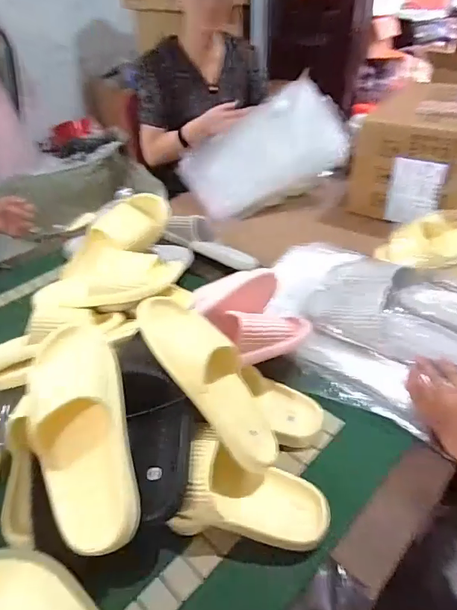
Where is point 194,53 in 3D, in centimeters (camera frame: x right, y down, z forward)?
(-10.4, -77.8, 130.4)

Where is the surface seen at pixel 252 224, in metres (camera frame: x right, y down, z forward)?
(0.068, -0.224, 1.182)

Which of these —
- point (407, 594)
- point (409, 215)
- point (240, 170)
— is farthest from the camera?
point (240, 170)

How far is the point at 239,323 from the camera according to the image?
596 mm

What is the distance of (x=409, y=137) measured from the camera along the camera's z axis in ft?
3.097

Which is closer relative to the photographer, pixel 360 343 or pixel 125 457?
pixel 125 457

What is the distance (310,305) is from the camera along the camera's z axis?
2.450 feet

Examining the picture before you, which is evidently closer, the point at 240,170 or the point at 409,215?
the point at 409,215

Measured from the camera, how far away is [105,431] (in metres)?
0.466

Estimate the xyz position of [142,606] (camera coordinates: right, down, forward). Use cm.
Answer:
(-9.1, 32.0, 44.8)

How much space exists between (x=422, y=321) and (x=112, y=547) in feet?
1.756

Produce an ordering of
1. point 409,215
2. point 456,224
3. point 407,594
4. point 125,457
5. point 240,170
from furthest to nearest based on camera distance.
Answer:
point 240,170, point 409,215, point 456,224, point 407,594, point 125,457

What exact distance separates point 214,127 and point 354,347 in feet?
2.898

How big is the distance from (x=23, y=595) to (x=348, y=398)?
0.458 metres

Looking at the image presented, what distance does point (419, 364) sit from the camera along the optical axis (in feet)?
2.065

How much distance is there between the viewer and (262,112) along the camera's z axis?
108.6 cm

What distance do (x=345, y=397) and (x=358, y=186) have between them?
65.0cm

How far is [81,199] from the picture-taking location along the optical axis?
1466mm

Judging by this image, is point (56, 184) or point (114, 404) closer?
point (114, 404)

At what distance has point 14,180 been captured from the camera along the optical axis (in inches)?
54.31

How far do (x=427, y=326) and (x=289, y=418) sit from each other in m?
0.271

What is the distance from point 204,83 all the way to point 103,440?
48.96 inches

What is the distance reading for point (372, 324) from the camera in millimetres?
671
